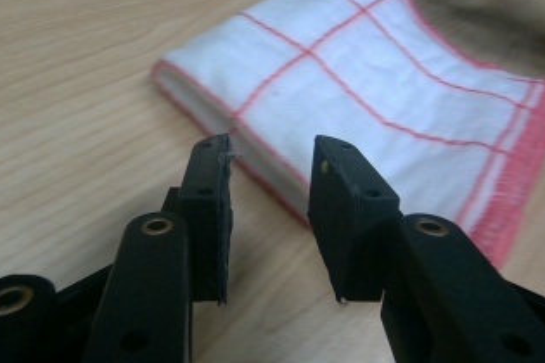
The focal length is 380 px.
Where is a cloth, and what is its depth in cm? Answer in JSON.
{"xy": [329, 64], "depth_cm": 15.5}
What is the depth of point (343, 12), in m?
0.171
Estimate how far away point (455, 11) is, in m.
0.246
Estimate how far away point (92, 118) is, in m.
0.144
